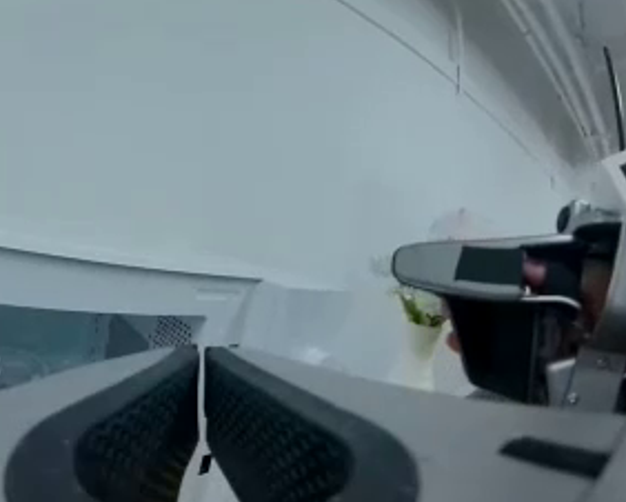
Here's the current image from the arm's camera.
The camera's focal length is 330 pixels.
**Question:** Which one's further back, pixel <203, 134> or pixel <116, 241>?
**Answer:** pixel <203, 134>

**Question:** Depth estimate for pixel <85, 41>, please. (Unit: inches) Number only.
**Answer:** 26.2

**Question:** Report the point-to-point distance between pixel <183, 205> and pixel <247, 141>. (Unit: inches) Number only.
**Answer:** 12.6

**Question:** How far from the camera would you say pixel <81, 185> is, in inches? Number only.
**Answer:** 28.7

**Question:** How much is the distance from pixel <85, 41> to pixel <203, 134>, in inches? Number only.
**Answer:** 18.2

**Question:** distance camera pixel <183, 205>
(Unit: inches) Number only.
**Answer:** 36.9

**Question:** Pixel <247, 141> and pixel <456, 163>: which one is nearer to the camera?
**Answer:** pixel <247, 141>

